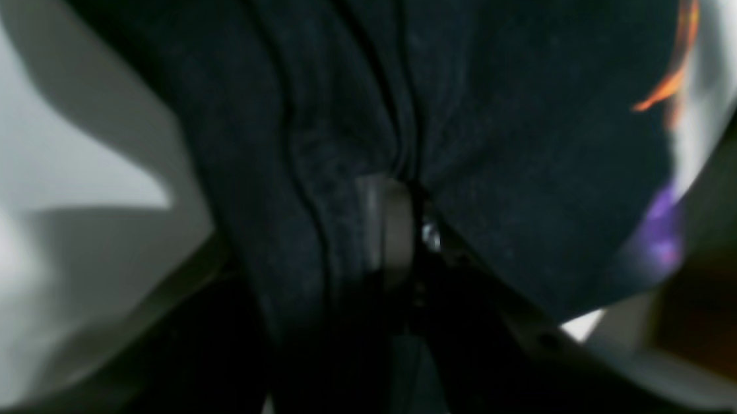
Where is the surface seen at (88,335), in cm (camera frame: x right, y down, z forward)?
(-7.2, 3.3, 8.9)

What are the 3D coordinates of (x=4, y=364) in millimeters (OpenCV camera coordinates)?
(-88, 38, 82)

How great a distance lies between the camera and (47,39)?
71 millimetres

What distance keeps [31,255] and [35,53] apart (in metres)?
0.044

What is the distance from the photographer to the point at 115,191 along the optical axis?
0.273 ft

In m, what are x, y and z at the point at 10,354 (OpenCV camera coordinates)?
(-0.086, 0.036, 0.082)

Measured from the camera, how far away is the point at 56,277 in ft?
0.270

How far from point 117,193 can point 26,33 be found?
36 millimetres

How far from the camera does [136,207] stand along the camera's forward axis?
0.084 metres

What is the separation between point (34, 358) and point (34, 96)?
63 mm

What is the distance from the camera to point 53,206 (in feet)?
0.257

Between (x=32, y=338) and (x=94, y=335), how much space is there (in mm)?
13

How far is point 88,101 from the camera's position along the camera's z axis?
7.7cm

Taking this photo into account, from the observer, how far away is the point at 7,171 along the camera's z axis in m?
0.073

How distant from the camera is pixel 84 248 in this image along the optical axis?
0.274 feet

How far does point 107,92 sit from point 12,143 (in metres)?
0.021

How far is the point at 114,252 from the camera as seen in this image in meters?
0.086

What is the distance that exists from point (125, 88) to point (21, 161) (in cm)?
2.6
